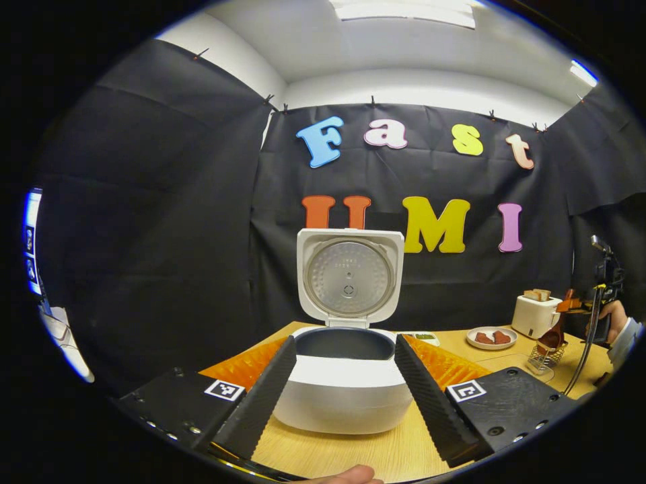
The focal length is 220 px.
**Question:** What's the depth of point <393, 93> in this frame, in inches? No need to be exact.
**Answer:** Roughly 47 in from the viewpoint.

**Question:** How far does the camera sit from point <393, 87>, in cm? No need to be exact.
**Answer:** I'd estimate 118 cm.

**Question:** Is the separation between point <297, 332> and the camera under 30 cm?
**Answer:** No

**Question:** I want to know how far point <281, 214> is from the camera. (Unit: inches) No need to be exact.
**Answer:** It's 42 in away.

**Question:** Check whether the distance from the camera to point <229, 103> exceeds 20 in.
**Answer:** Yes

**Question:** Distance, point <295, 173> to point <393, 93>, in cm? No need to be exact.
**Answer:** approx 108 cm

